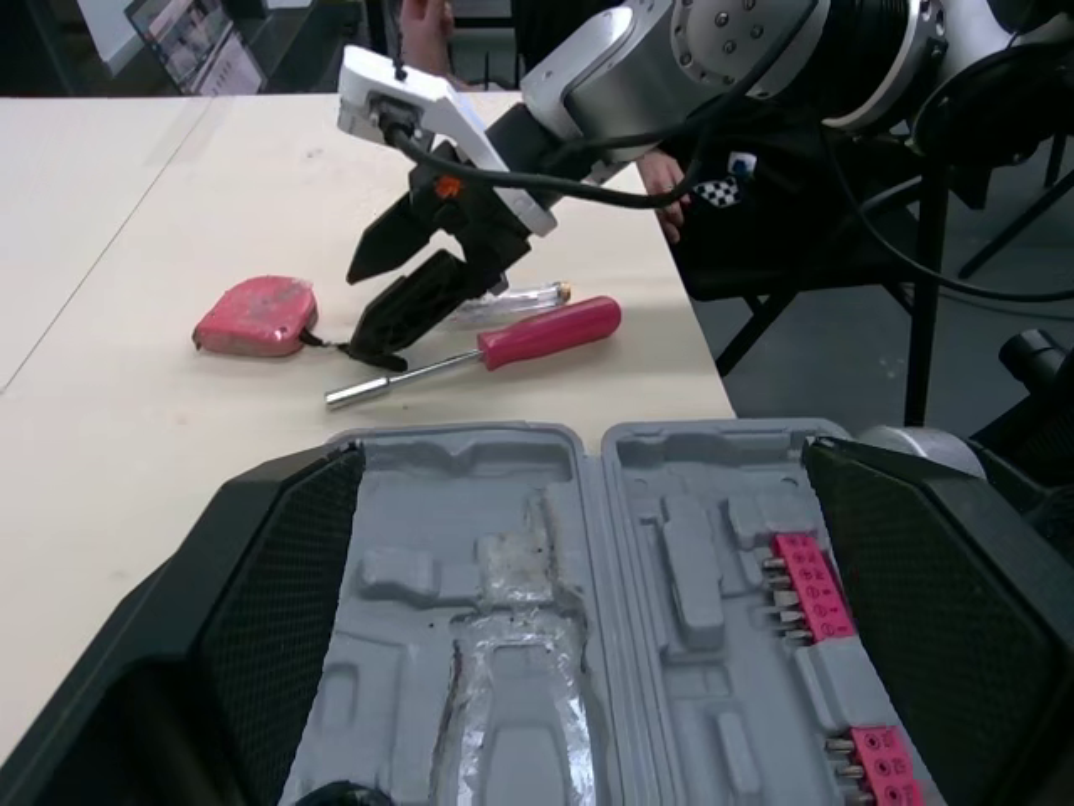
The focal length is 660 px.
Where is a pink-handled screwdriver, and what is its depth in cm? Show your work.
Position in the image: (583, 323)
Endpoints: (327, 400), (619, 312)
Apparent size = √((619 − 327)² + (400 − 312)²) = 305 px
Actual size ≈ 17.1 cm
Distance = focal length × actual size ÷ apparent size = 660 × 17.1 ÷ 305 = 37.0 cm
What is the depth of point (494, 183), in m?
0.28
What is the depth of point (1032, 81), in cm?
27.1
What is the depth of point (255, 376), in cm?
37.0
